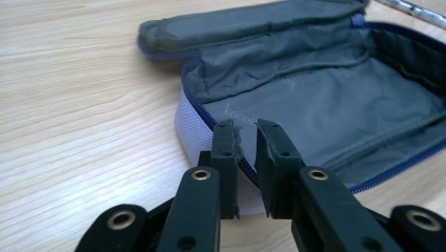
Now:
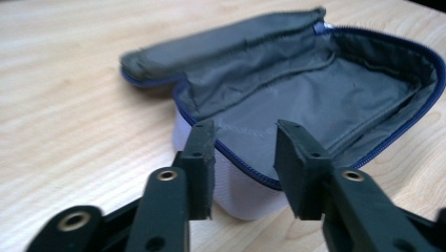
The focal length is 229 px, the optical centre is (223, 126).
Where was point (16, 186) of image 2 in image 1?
[140, 94]
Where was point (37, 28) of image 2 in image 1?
out of view
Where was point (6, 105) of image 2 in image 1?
[115, 34]
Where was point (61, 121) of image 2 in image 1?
hidden
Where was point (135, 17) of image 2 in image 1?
out of view
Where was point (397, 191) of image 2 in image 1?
out of view
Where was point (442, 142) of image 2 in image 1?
out of view
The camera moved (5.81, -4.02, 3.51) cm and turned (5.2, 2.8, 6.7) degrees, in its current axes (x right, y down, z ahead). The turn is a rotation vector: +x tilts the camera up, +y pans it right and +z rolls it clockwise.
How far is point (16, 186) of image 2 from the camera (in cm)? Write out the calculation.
In image 1: (140, 94)
Lens distortion: small
Corrected for the turn = (140, 94) rotated by (-5.2, -2.8, -6.7) degrees = (126, 125)
Disparity in x = 126 - 16 = 110 px
Pixels from centre = 126 - 223 = -97 px
Depth = (focal length * move right - pixels from centre * move ahead) / disparity = (229 * 5.81 - (-97) * 3.51) / 110 = (1330.49 - (-340.47)) / 110 = 1670.96 / 110 = 15.2 cm
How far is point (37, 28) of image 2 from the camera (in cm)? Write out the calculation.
In image 1: out of view, so can't triangulate
Estimated depth: about 28.5 cm
